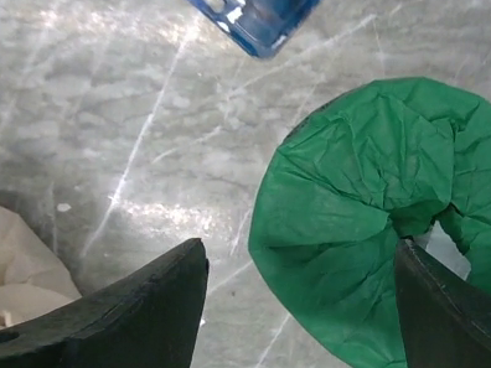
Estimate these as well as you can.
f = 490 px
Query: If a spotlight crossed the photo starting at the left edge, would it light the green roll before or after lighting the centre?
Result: after
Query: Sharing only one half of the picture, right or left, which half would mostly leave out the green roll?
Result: left
